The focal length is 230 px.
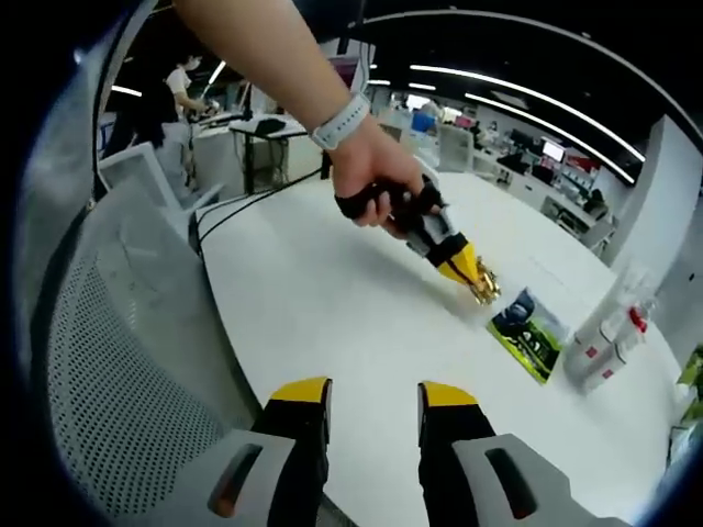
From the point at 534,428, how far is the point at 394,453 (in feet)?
0.523

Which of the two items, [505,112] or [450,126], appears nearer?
[450,126]

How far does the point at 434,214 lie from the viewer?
240 mm

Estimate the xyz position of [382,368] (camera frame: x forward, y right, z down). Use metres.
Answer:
(0.206, 0.015, 0.087)

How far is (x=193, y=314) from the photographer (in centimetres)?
20.7

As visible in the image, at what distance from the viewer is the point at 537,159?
11.507 feet

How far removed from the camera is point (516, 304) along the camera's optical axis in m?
0.297

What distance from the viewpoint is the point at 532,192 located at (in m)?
1.708

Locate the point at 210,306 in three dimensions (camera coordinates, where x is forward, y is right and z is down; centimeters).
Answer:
(22.2, -18.0, 3.6)

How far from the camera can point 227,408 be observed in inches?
5.78

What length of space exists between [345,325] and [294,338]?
5.4cm

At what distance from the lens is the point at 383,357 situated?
21.5 cm

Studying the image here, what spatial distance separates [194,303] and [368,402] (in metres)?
0.221

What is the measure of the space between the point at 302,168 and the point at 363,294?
1901mm

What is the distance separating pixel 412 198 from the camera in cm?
24.2

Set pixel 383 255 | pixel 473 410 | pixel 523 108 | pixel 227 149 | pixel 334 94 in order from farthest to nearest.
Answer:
pixel 523 108 → pixel 227 149 → pixel 383 255 → pixel 334 94 → pixel 473 410

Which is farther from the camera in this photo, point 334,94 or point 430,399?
point 334,94

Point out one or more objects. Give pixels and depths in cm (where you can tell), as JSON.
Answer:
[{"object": "large white table", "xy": [330, 318], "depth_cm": 23.9}, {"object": "green packet", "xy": [525, 333], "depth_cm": 25.4}, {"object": "person", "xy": [176, 88]}, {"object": "perforated white office chair", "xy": [121, 362]}]
